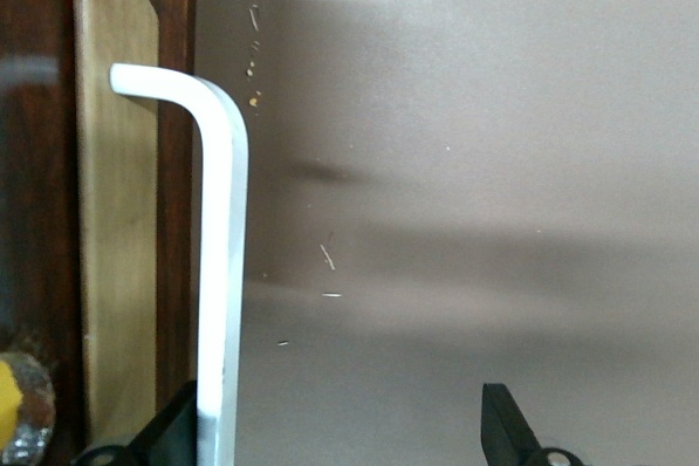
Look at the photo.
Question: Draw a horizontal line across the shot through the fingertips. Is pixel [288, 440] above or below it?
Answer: In the shot, pixel [288, 440] is below the fingertips.

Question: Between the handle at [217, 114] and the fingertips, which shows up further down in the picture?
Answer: The fingertips are further down in the picture.

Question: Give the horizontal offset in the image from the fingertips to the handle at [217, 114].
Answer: 32 mm to the left or so.

